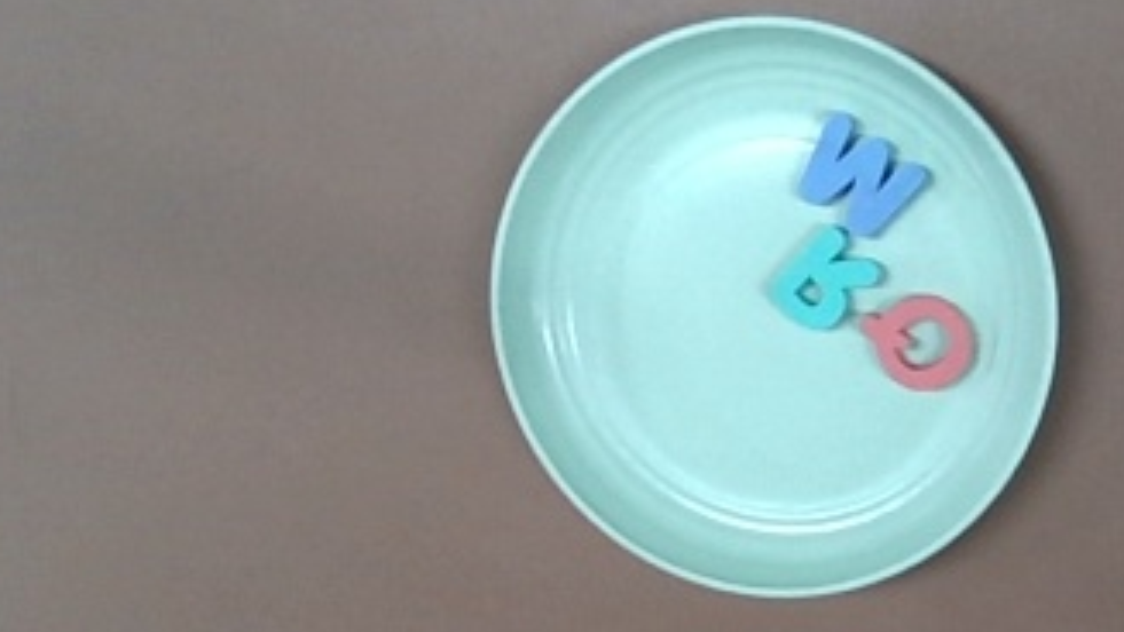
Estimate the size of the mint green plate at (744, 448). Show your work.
Actual span ≈ 19.8 cm
Opposite edges: (775, 18), (775, 595)
Span in pixels = 595 - 18 = 577 px
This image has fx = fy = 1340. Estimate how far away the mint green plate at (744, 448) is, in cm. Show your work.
Depth = focal length × actual span / span in pixels = 1340 × 19.8 / 577 = 46.0 cm
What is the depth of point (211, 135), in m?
0.519
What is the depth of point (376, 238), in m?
0.513
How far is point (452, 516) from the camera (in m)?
0.539
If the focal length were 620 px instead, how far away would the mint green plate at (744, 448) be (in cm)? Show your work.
Depth = focal length × actual span / span in pixels = 620 × 19.8 / 577 = 21.3 cm
